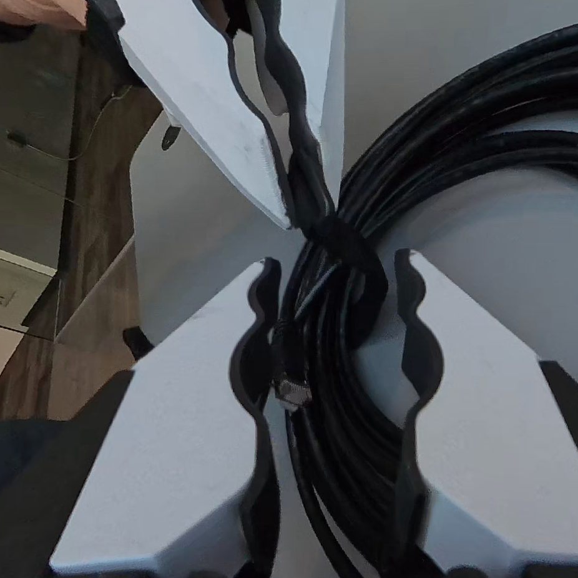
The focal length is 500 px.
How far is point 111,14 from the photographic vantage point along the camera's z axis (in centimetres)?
13.4

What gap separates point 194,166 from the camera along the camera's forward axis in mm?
435

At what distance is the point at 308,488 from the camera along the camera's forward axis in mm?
189

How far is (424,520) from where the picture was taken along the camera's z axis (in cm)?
6.8

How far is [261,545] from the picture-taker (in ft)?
0.703

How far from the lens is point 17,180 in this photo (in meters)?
3.810

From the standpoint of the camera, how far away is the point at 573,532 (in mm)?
60
